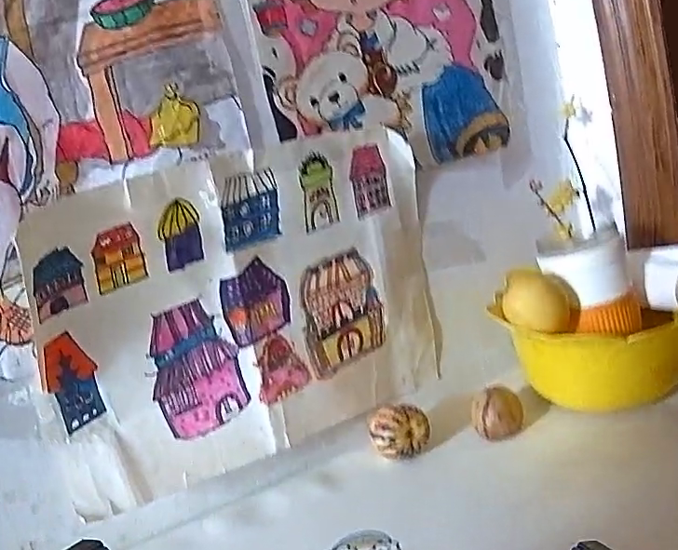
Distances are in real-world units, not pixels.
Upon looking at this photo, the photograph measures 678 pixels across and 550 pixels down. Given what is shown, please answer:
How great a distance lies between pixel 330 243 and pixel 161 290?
153 mm

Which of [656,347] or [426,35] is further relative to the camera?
[426,35]

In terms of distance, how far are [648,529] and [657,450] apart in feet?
0.334

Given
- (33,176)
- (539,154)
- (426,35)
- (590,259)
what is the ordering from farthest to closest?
1. (539,154)
2. (426,35)
3. (590,259)
4. (33,176)

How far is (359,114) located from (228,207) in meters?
0.148

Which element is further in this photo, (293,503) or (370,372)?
(370,372)

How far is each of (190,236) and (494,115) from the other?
13.04 inches

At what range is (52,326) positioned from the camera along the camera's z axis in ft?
1.634

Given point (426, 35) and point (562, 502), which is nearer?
point (562, 502)

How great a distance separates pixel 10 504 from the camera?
502 millimetres

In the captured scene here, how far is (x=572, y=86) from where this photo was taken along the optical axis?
2.302ft

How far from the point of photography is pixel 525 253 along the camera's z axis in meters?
0.720

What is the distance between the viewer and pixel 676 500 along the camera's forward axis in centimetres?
46.2

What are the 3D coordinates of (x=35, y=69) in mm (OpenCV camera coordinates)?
(-223, -160, 473)

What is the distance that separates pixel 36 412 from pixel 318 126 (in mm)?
331

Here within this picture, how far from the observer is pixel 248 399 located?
58.3 cm

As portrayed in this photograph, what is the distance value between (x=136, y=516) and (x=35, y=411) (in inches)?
5.06

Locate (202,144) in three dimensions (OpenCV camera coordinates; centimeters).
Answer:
(-10.7, -10.5, 54.3)

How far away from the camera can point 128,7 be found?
0.498 metres

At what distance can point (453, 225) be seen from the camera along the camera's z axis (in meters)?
0.674

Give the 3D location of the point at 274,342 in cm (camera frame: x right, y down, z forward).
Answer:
(-5.5, 5.7, 58.8)

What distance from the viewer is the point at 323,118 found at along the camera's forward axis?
0.593 m

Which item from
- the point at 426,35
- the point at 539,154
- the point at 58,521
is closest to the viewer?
the point at 58,521
